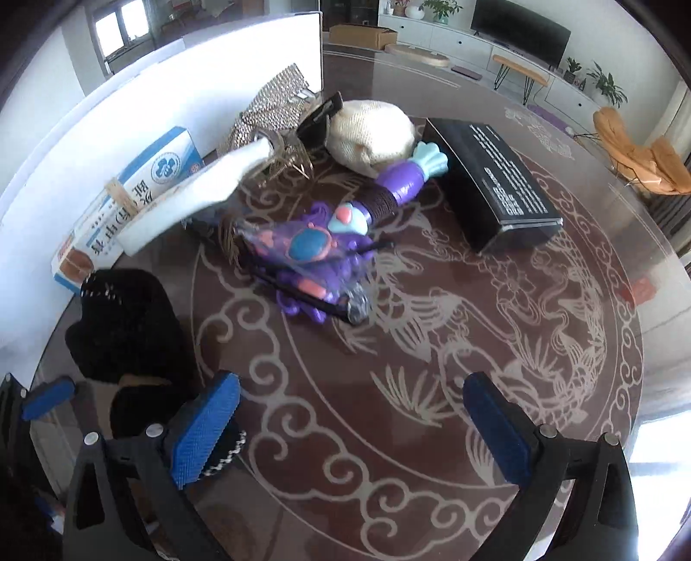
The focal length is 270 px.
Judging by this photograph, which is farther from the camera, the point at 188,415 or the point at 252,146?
the point at 252,146

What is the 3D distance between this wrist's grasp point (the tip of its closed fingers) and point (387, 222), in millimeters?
81

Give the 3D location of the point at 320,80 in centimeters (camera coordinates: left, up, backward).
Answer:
(3.0, 22.4, -20.8)

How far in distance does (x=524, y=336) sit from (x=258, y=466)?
14.4cm

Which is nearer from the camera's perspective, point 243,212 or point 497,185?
point 497,185

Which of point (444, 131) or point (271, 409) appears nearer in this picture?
point (271, 409)

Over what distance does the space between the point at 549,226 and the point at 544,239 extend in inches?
0.78

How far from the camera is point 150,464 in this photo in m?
0.045

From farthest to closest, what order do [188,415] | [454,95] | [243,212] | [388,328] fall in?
[454,95] > [243,212] > [388,328] > [188,415]

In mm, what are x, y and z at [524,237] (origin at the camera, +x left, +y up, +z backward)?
(-94, 32, -119)

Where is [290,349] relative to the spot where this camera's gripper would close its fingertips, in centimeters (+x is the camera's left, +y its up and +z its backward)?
(2.7, 1.3, 1.5)

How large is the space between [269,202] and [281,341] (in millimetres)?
85

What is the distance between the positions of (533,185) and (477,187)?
0.149ft

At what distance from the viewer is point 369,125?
12.3cm

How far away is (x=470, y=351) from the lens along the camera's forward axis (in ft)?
0.378

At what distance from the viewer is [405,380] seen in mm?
110

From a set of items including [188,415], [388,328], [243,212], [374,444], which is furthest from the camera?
[243,212]

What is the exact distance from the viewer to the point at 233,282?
12.6cm

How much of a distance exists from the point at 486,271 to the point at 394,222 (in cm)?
5.8

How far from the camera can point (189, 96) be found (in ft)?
0.398

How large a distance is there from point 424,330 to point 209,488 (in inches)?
5.01

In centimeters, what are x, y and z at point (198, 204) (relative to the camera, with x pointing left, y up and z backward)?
(7.3, 4.4, -10.7)

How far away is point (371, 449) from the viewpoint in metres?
0.098

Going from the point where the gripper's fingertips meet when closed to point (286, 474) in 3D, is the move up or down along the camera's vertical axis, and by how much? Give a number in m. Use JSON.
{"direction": "down", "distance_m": 0.039}

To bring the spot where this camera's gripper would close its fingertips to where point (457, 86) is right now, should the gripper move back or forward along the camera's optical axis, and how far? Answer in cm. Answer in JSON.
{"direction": "forward", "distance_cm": 12.2}

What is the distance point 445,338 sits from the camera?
0.386 feet

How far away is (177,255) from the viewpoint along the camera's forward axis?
0.436 ft
